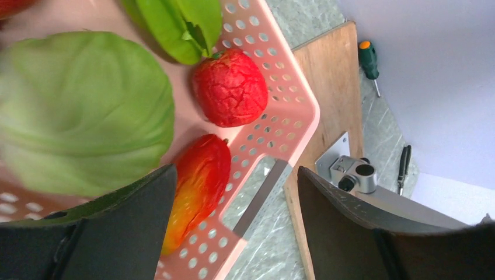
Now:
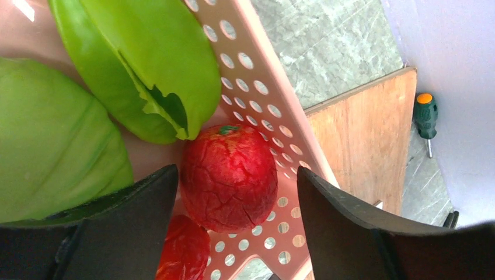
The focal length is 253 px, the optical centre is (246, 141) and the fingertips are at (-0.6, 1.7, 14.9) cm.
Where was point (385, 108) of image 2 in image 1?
[336, 53]
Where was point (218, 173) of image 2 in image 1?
[228, 82]
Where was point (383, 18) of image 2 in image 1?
out of view
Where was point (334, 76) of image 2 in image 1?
[295, 30]
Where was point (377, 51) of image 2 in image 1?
[323, 9]
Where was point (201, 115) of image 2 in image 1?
[212, 40]
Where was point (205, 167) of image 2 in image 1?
[217, 82]
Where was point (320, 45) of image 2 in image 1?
[281, 6]
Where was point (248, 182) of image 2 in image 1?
[248, 80]
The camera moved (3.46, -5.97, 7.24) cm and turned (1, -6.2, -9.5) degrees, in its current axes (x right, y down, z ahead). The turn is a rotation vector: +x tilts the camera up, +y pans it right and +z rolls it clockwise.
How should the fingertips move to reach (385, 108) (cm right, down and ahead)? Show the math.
Match in image 1: (336, 53)
Lens distortion: small
Without the rotation = (336, 53) rotated by (-1, 6.2, 9.5) degrees = (381, 73)
Parallax in y = 73 - 108 = -35 px
Pixels from centre = 73 - 141 = -68 px
Depth = (focal length * move down - pixels from centre * move ahead) / parallax = (253 * (-5.97) - (-68) * 7.24) / (-35) = (-1510.41 - (-492.32)) / (-35) = -1018.09 / (-35) = 29.1 cm
Right of the camera ≈ 16.1 cm
Down from the camera ≈ -3.9 cm
Offset = (right, down, depth) - fingertips = (16.1, -3.9, 29.1) - (-0.6, 1.7, 14.9) = (16.7, -5.6, 14.2) cm
Between the fingers? no
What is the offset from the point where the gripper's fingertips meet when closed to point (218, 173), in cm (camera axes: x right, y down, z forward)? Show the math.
Match in image 1: (228, 82)
Lens distortion: small
Without the rotation = (228, 82) rotated by (-1, 6.2, 9.5) degrees = (265, 87)
Parallax in y = 87 - 173 = -86 px
Pixels from centre = 87 - 141 = -54 px
Depth = (focal length * move down - pixels from centre * move ahead) / parallax = (253 * (-5.97) - (-54) * 7.24) / (-86) = (-1510.41 - (-390.96)) / (-86) = -1119.45 / (-86) = 13.0 cm
Right of the camera = (x - centre x) * depth / focal length = (218 - 246) * 13.0 / 253 = -1.4 cm
Down from the camera = (y - centre y) * depth / focal length = (173 - 141) * 13.0 / 253 = 1.6 cm
Offset = (right, down, depth) - fingertips = (-1.4, 1.6, 13.0) - (-0.6, 1.7, 14.9) = (-0.8, -0.1, -1.9) cm
Between the fingers? maybe
